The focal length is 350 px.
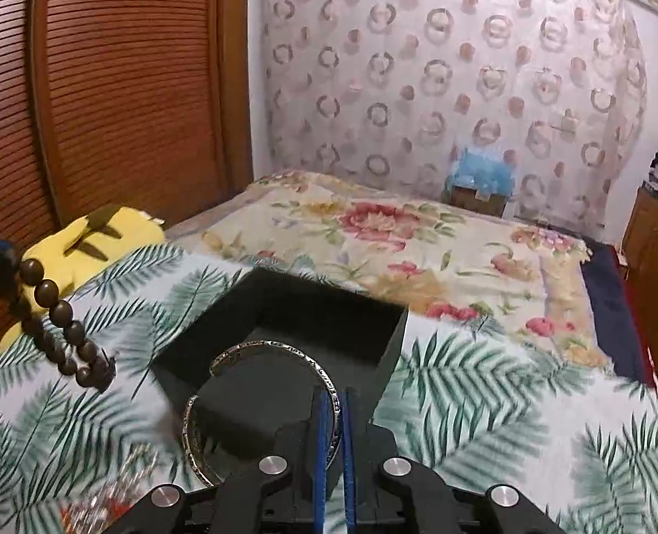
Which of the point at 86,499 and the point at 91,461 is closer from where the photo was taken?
the point at 86,499

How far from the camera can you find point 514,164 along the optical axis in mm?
1706

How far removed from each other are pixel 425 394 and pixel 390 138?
6.374 ft

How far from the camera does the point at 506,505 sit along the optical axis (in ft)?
0.179

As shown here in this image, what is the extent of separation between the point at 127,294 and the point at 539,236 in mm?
1268

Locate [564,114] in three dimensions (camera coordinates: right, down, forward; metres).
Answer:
(1.258, -0.885, 1.425)

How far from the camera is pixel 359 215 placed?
121.3 centimetres

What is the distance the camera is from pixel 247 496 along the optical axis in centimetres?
6.1

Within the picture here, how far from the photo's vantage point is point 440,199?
78.29 inches

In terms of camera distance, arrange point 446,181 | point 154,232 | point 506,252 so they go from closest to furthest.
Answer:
point 154,232, point 506,252, point 446,181

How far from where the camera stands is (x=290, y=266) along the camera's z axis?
89.7 cm

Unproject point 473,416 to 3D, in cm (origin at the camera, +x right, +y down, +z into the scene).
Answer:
(10.4, 10.4, 21.3)

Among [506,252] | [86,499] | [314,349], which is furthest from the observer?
[506,252]

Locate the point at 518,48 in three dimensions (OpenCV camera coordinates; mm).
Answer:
(996, -1229, 1381)

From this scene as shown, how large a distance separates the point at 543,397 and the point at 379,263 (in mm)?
719

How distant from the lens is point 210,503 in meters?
0.064

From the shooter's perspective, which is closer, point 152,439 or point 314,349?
point 152,439

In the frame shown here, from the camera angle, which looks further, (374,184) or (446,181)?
(374,184)

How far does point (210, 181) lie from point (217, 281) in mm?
1050

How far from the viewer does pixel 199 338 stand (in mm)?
227

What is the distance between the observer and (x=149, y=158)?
0.980 m

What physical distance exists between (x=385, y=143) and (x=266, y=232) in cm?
123.2

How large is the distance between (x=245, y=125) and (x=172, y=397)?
218.4cm
